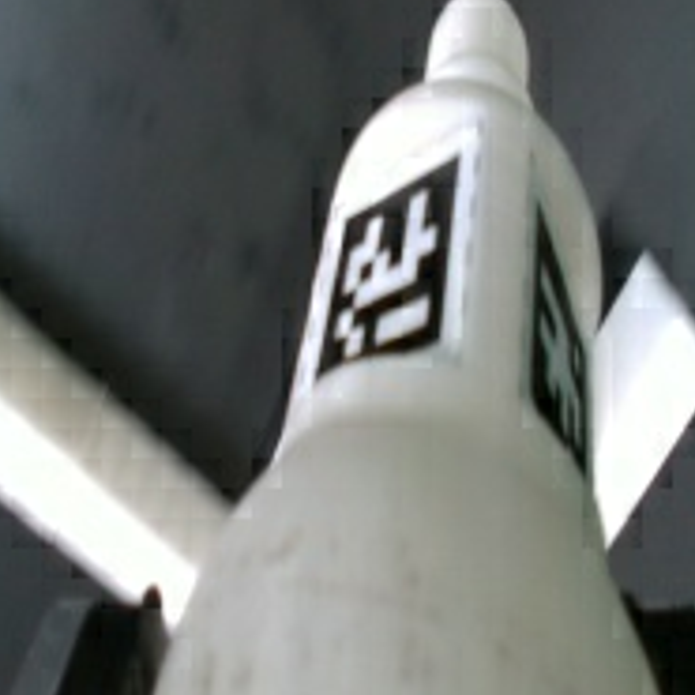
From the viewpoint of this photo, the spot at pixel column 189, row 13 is two hundred two millimetres away.
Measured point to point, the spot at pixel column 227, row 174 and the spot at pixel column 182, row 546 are eighty-two millimetres apart.
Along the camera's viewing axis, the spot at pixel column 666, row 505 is two hundred fifty-eight millimetres out.
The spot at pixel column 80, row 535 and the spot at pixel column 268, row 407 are seventy-five millimetres apart.
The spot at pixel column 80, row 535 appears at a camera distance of two hundred twenty-five millimetres.
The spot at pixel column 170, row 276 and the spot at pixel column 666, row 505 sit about two hundred fifteen millimetres from each other.
